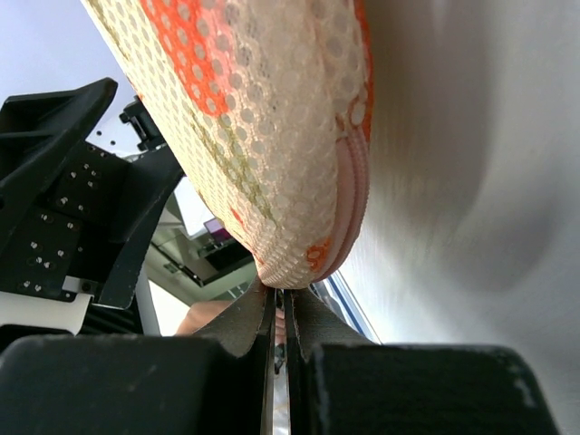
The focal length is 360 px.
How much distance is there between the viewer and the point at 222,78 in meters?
0.065

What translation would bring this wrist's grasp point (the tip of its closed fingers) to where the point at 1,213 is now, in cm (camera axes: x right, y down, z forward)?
(-13.9, -2.4, 2.5)

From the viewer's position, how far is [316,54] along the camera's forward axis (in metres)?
0.057

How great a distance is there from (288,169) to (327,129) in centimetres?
1.2

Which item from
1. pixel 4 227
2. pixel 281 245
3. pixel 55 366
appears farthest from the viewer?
pixel 4 227

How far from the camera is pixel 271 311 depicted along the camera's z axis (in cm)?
9.3

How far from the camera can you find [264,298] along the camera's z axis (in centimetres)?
10.1

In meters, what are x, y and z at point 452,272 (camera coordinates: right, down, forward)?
(0.042, 0.013, 0.092)

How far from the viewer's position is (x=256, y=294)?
10.5 centimetres

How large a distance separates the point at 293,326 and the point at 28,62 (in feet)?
2.828

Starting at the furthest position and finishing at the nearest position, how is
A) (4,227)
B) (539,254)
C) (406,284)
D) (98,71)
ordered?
(98,71) → (4,227) → (406,284) → (539,254)

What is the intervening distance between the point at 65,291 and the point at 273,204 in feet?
0.658

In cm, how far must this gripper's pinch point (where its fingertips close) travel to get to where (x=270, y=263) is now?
5.2

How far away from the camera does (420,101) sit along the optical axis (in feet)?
0.227

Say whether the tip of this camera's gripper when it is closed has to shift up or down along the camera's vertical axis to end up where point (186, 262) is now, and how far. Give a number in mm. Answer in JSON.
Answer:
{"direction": "down", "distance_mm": 538}

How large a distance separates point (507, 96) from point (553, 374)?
5.7cm

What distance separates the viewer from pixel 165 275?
467.1cm

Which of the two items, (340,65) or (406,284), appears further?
(406,284)

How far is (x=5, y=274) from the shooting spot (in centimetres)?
19.2

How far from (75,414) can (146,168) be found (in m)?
0.228

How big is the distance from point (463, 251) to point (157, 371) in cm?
7.2

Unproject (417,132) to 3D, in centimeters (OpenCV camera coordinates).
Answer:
(2.7, -1.9, 7.6)

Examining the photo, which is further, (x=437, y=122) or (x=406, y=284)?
(x=406, y=284)

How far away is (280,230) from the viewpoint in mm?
86

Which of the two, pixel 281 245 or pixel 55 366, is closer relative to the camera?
pixel 55 366

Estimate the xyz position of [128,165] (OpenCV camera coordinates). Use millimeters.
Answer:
(-116, -40, 254)

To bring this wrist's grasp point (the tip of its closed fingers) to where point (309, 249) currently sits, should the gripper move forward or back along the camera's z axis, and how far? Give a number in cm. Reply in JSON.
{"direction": "back", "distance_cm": 6.0}
